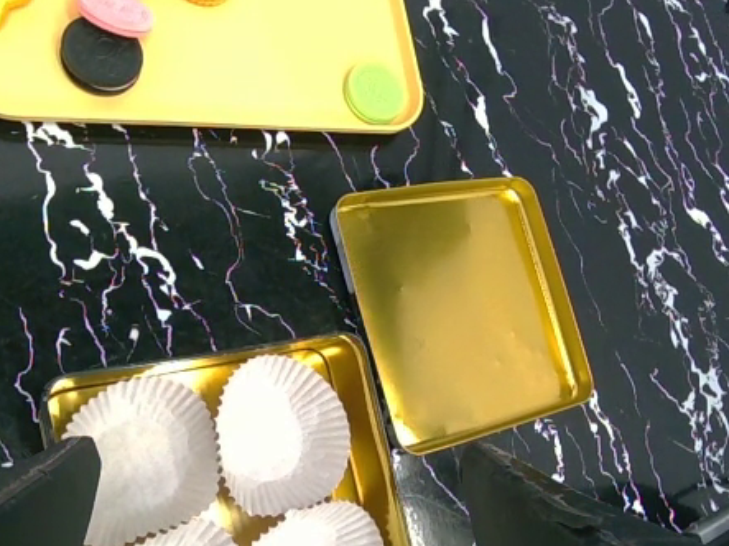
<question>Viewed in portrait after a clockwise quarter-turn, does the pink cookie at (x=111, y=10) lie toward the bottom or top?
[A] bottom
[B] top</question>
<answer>[B] top</answer>
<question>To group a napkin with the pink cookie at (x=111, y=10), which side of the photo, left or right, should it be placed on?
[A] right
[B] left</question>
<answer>[B] left</answer>
